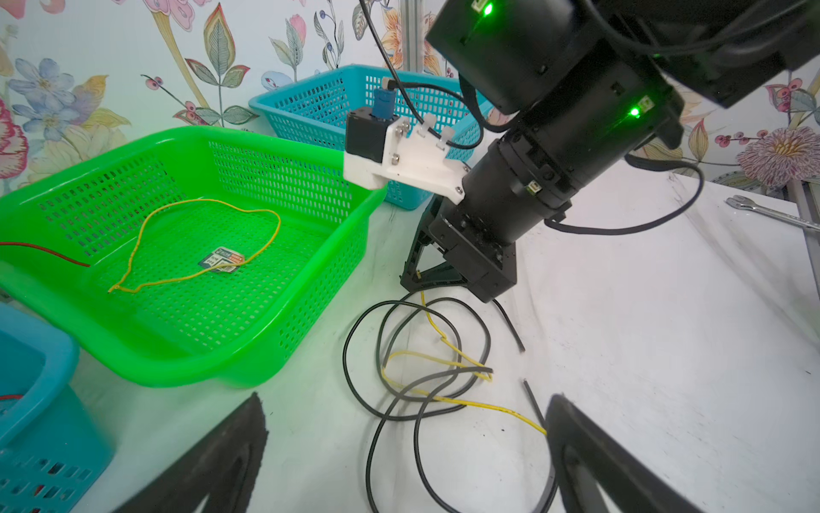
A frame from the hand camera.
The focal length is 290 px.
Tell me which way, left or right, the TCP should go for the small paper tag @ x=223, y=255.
Left.
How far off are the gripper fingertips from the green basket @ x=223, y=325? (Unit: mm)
268mm.
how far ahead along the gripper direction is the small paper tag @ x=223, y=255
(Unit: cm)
25.3cm.
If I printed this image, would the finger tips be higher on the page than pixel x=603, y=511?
Yes.
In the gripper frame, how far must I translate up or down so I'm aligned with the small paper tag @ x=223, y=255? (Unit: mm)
Down 78mm.
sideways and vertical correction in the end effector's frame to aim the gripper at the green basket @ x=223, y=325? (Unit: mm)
Left 184mm, down 106mm.
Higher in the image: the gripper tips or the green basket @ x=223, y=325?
The green basket @ x=223, y=325.
